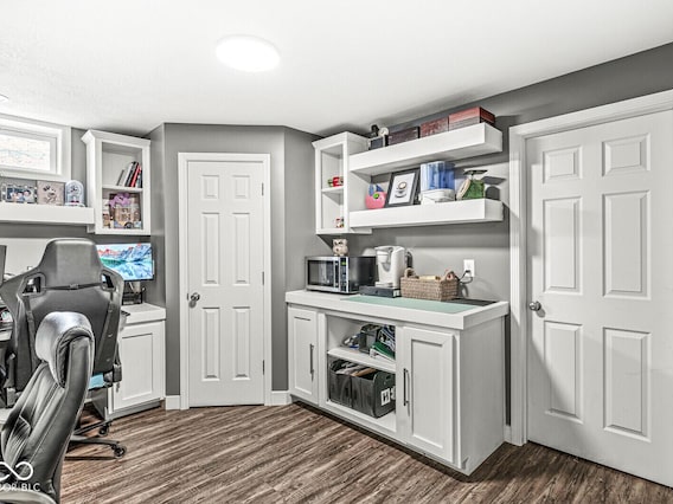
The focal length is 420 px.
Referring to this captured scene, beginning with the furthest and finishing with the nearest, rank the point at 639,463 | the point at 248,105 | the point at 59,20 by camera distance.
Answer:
1. the point at 248,105
2. the point at 639,463
3. the point at 59,20

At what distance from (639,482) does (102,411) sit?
3473 mm

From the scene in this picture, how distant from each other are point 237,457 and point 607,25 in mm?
3034

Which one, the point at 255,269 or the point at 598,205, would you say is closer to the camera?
the point at 598,205

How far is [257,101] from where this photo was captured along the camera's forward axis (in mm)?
2866

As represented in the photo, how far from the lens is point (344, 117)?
3.23 metres

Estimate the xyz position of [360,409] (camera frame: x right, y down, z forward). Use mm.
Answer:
(169, 1085, 2867)

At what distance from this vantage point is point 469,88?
262 cm

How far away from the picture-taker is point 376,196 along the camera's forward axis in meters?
3.36

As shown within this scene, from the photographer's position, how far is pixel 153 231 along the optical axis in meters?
3.61

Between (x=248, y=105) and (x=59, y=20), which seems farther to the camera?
(x=248, y=105)

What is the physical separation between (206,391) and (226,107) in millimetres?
2194

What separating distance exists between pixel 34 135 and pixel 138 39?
1.95 meters

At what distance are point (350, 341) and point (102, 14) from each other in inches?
98.1

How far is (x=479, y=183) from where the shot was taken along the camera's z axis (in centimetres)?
266

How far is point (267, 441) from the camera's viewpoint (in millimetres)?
2778

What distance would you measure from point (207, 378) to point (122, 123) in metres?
2.14

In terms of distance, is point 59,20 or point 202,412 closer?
point 59,20

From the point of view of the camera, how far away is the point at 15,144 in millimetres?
3303

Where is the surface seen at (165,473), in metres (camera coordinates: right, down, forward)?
(-0.97, 1.26, 2.40)

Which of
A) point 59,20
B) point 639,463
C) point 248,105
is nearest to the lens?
point 59,20

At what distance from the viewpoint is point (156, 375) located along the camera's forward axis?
11.0 ft

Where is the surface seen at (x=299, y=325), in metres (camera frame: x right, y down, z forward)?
(-0.29, 0.59, 3.35)
